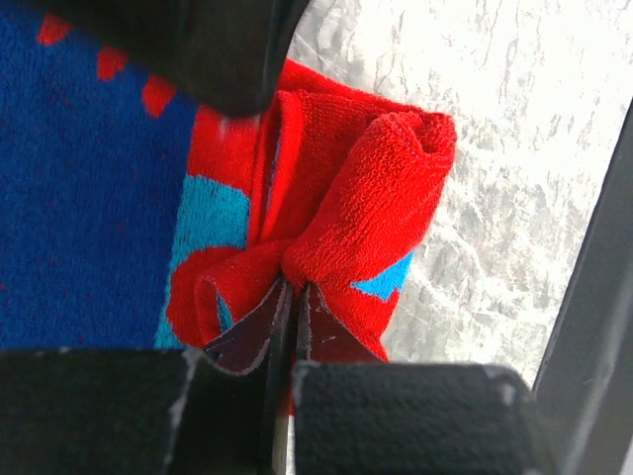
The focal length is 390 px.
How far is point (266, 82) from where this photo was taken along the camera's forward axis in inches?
3.80

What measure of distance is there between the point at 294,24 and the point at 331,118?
5.3 cm

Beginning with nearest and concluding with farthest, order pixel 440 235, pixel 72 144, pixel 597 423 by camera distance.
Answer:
pixel 72 144
pixel 440 235
pixel 597 423

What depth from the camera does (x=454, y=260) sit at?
19.5cm

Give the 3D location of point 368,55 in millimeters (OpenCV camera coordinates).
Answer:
(22, -75, 157)

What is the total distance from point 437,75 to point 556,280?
0.143 meters

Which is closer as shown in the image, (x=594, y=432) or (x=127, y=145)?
(x=127, y=145)

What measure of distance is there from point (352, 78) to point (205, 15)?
0.091 m

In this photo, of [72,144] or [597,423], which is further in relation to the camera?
[597,423]

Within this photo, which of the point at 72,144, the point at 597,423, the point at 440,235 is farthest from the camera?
the point at 597,423

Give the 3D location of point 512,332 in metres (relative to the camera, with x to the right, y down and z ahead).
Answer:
(0.114, 0.054, 0.222)

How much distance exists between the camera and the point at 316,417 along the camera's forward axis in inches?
1.20

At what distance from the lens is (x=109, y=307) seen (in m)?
0.134

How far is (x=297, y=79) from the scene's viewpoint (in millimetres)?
142

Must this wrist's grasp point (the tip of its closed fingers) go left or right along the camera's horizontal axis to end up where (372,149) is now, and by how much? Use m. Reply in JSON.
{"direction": "right", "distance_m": 0.024}

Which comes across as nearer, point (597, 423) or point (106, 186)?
point (106, 186)

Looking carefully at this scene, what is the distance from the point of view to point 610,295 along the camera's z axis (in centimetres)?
24.7

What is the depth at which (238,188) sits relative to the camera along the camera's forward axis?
142 millimetres

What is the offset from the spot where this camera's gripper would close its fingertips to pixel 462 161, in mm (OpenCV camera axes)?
(76, -55, 36)

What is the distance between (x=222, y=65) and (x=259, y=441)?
77 mm

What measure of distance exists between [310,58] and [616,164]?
0.655 ft

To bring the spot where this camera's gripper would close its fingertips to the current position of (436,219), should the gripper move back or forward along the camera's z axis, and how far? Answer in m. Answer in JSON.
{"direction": "forward", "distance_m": 0.036}

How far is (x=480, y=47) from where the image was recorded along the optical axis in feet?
0.580

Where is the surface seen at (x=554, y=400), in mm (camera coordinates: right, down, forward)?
(154, 103, 246)

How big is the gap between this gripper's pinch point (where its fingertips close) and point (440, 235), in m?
0.080

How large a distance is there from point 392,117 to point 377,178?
0.021m

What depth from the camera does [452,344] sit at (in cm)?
20.6
